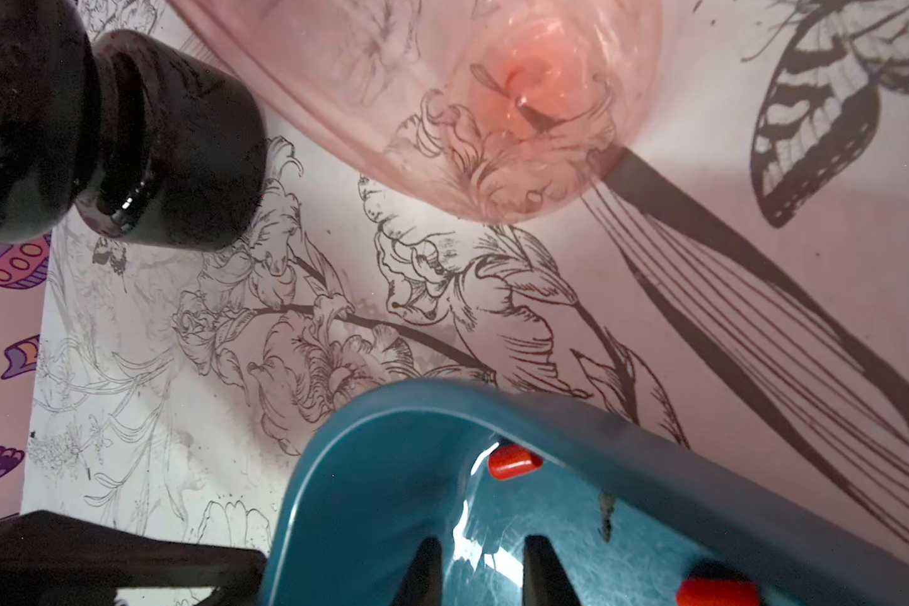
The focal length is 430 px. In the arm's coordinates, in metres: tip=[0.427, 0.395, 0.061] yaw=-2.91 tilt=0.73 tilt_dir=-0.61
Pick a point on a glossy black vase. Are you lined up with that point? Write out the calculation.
Glossy black vase: pixel (121, 128)
Where the gripper would land if lowered straight down: (555, 502)
Gap right in the picture ≈ -0.166 m
Gap up in the picture ≈ 0.127 m
Picture right, in the arm's axes = (cos(yaw), sin(yaw)) = (cos(-2.91), sin(-2.91)) = (-0.973, -0.230)
Picture up, in the arm's axes = (-sin(yaw), cos(yaw)) = (0.230, -0.973)
Move = gap right × picture right + gap up × picture up = -0.166 × (-0.973, -0.230) + 0.127 × (0.230, -0.973) = (0.191, -0.085) m
Target = tip + move = (0.427, 0.395) + (0.191, -0.085) = (0.618, 0.310) m
Length of the move = √(0.191² + (-0.085)²) = 0.209 m
Lined up (within 0.02 m)? 0.209 ≥ 0.02, so no
